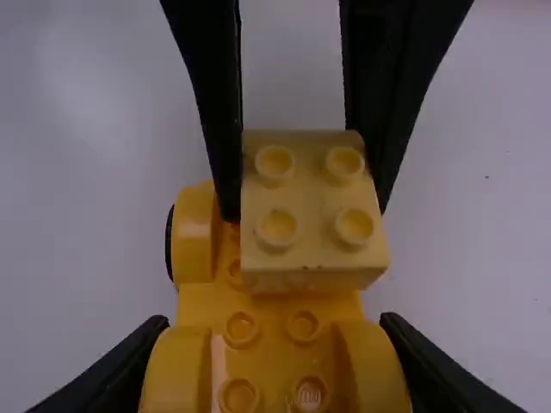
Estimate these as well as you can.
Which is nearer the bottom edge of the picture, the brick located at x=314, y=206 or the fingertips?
the fingertips

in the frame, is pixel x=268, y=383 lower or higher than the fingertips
lower

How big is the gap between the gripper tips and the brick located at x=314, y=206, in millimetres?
41 millimeters

